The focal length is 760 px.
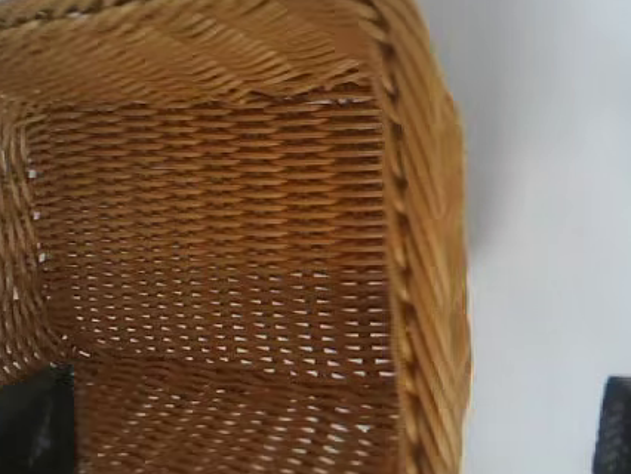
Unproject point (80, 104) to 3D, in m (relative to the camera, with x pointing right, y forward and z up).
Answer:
(-0.124, 0.407, 0.070)

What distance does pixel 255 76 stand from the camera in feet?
1.05

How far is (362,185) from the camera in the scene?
32.8 centimetres

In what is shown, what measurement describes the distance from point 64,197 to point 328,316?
0.565 feet

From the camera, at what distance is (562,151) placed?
0.945 feet

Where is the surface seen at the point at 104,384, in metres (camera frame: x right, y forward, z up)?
(-0.106, 0.388, -0.074)

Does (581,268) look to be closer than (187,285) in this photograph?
Yes

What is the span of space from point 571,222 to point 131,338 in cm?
24.1

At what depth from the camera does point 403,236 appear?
207mm

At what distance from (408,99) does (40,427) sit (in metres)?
0.13

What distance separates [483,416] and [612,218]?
99mm

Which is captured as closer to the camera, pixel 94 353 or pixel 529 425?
pixel 529 425

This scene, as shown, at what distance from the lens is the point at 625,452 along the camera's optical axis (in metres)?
0.11

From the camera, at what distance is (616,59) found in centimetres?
27.4

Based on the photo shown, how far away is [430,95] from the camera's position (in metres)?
0.20

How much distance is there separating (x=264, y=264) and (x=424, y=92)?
6.98 inches

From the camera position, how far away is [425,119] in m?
0.20

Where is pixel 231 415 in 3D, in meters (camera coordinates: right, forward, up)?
(-0.037, 0.342, -0.080)

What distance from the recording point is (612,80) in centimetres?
27.6

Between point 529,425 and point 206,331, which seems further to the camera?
point 206,331

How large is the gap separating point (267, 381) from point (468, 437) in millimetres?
98
